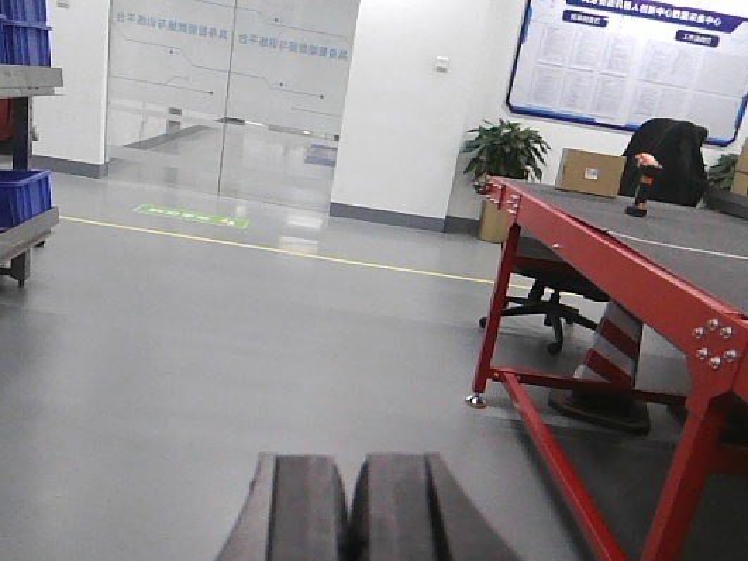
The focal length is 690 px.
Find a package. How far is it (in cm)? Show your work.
Location: (585, 172)
Edges: (559, 167), (620, 177)
Apparent size = sqrt((620 - 559)**2 + (177 - 167)**2) = 62 px
True size ~ 23.5 cm
Distance = focal length * true size / apparent size = 690 * 23.5 / 62 = 261.5 cm
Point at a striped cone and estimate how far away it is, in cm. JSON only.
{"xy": [610, 360], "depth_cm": 245.2}
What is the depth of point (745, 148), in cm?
274.5
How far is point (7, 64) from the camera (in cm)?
229.7
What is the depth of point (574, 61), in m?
5.46
